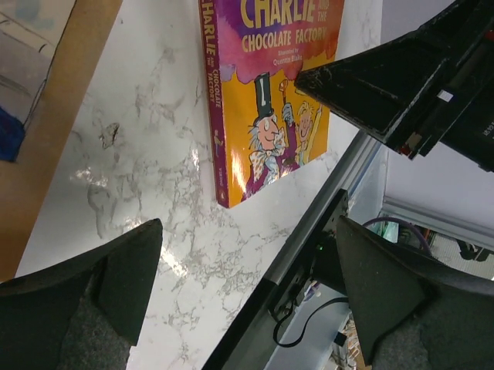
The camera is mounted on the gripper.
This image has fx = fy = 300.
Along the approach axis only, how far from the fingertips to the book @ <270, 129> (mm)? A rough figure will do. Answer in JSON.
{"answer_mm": 88}
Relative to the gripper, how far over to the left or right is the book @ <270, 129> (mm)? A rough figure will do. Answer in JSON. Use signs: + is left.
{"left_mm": -15}
